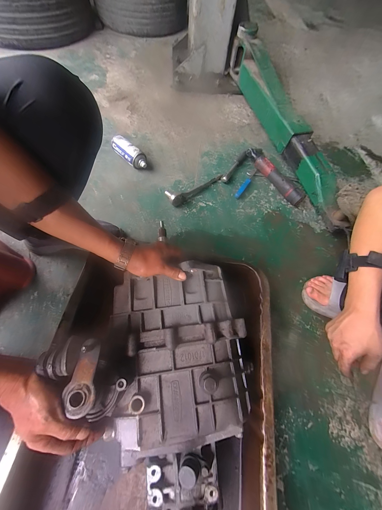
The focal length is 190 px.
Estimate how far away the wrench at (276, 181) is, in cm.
72.2
